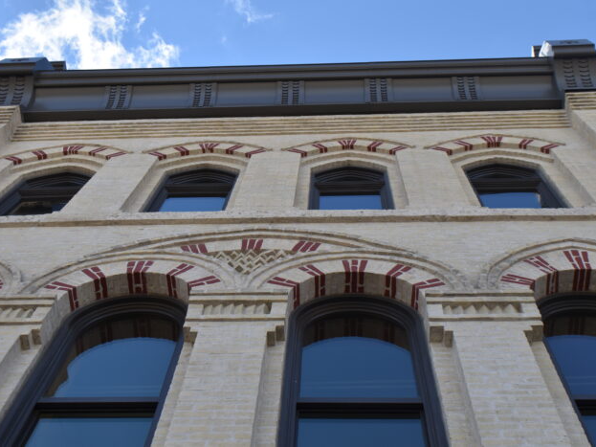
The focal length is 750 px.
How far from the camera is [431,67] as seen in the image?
15.2 metres

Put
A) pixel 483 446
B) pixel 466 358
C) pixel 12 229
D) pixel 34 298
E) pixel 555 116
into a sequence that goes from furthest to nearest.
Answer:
pixel 555 116 > pixel 12 229 > pixel 34 298 > pixel 466 358 > pixel 483 446

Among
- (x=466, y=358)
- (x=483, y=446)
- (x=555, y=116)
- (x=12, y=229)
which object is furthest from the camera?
(x=555, y=116)

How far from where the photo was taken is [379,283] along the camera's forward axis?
8408 millimetres

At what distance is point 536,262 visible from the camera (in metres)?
8.64

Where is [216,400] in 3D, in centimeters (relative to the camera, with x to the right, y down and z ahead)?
(-69, 150, 636)

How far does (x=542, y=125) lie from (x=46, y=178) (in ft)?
29.9

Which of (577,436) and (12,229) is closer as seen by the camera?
(577,436)

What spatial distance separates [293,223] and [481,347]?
3.71 metres

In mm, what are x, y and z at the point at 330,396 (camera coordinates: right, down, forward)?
(303, 1614, 6961)

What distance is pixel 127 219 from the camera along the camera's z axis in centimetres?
1017

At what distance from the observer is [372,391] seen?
704cm

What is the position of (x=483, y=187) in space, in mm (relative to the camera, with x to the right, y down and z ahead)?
(3070, -601, 12312)

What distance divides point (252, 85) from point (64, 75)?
3.94 m

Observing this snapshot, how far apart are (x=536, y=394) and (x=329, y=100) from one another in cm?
977

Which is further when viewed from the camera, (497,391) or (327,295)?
(327,295)

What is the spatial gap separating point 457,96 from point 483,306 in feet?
26.6

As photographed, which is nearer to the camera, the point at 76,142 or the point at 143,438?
the point at 143,438

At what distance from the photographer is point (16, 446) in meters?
6.49

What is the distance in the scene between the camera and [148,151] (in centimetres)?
1342

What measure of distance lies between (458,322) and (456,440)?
1.55m

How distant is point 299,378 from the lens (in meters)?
7.22

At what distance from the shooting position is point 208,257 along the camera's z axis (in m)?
9.01
